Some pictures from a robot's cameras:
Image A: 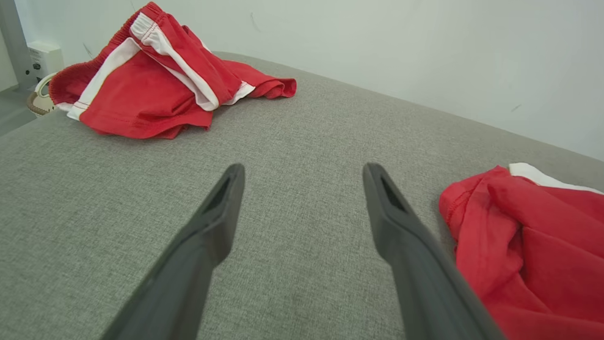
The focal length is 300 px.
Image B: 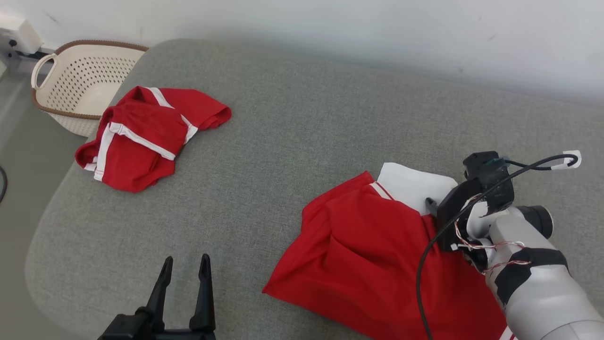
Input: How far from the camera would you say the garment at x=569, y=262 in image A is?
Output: 179 millimetres, roughly.
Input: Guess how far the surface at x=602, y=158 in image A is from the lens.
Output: Looks like 573 millimetres.
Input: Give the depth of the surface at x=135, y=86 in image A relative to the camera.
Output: The depth is 252 millimetres.
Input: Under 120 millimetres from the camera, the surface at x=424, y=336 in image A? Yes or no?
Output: yes
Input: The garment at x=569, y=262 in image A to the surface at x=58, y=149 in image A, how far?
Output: approx 363 millimetres
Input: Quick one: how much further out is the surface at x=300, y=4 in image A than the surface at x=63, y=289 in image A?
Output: 378 millimetres farther.
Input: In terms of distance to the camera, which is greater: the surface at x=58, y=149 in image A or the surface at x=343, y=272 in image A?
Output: The surface at x=58, y=149 in image A is farther.
